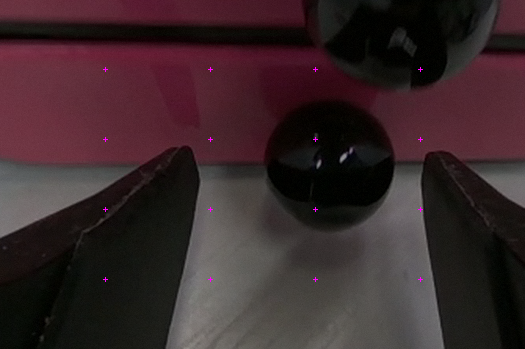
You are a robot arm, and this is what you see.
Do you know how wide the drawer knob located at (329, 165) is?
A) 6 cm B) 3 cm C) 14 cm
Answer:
B
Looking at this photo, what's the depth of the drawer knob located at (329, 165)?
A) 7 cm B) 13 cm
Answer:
B
